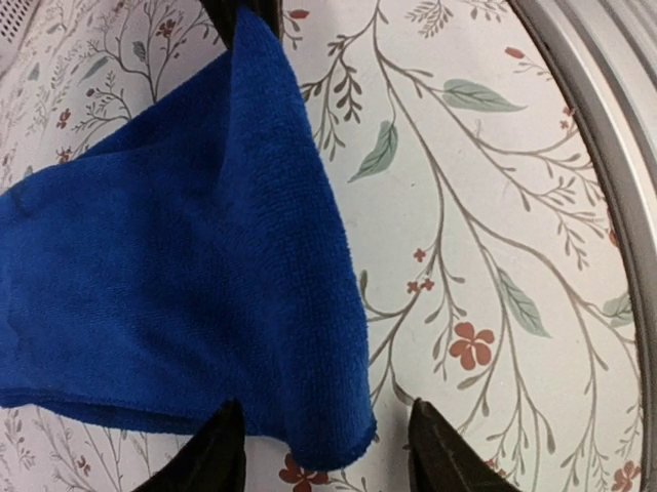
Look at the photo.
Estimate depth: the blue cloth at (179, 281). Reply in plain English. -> It's 0.13 meters away.
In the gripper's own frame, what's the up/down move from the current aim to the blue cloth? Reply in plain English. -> 0.02 meters up relative to the gripper axis.
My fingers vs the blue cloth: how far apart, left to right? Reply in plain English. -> 0.06 meters left to line up with the blue cloth.
